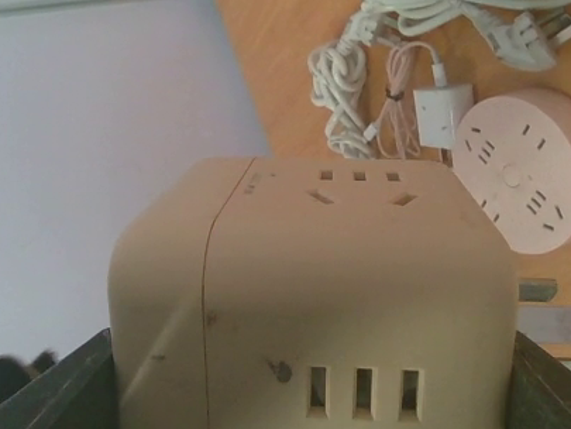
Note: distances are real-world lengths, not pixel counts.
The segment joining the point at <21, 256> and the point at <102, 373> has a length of 25 inches.
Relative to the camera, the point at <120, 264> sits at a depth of 3 inches.
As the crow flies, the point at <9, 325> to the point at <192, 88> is 15 inches.
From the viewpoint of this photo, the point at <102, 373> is 3 inches away.
